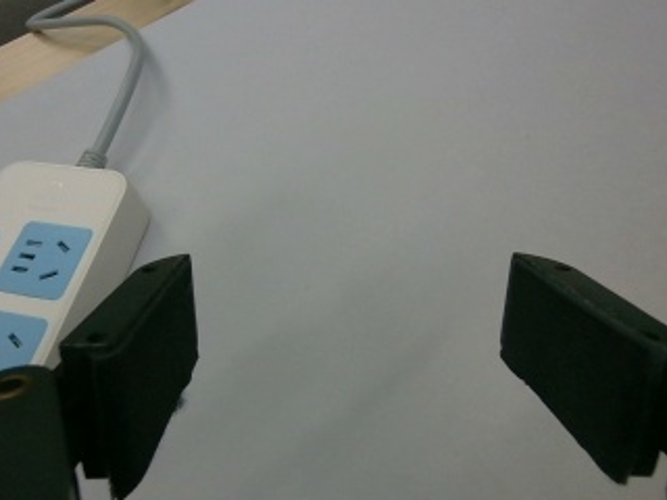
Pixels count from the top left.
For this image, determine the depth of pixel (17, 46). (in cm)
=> 34.0
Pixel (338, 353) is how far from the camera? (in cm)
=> 19.0
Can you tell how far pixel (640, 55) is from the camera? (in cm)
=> 27.3
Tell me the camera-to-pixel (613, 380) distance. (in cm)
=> 7.3
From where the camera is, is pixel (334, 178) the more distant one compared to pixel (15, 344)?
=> yep
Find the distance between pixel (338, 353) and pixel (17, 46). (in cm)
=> 35.3
